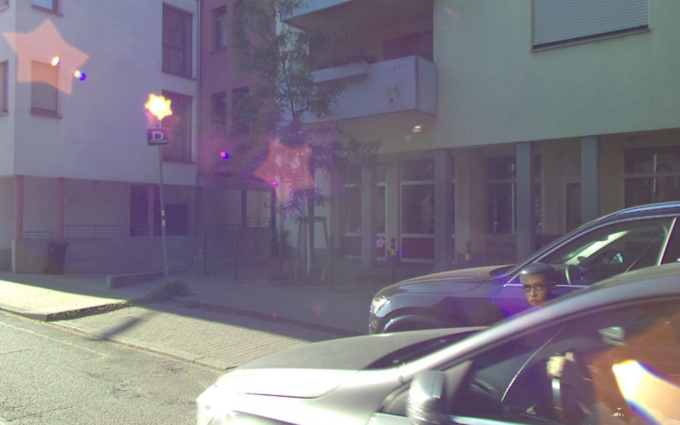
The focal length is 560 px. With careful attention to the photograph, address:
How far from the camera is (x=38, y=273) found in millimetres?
15724

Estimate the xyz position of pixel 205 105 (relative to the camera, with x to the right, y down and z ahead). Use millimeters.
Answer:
(-4786, -3703, 19827)

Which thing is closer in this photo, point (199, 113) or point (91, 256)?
point (91, 256)

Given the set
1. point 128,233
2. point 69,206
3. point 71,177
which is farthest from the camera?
point 128,233

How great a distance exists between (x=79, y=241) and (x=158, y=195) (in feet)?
16.1

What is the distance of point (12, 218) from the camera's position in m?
16.7

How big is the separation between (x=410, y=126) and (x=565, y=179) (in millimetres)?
3901

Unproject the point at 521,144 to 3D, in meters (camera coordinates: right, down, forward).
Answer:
(3.87, -1.42, 12.09)

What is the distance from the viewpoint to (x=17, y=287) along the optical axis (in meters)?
13.0

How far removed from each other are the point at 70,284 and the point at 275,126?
20.2 ft

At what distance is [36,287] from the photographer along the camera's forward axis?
1288 centimetres

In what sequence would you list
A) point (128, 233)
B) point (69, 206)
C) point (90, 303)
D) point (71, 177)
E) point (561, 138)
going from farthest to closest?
point (128, 233), point (69, 206), point (71, 177), point (561, 138), point (90, 303)

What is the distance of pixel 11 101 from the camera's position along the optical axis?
15.2 m

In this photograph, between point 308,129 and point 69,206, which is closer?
point 308,129

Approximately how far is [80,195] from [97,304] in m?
9.53

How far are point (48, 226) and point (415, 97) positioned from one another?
12.4m

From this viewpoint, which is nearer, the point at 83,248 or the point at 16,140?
the point at 16,140

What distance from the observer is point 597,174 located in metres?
11.2

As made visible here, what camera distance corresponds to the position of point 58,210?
16.2 metres

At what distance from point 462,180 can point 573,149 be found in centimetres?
266

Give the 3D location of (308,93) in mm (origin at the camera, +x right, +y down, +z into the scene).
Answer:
(-669, -2376, 11549)

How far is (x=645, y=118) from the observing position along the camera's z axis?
1071cm

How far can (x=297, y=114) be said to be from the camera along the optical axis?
14358 millimetres
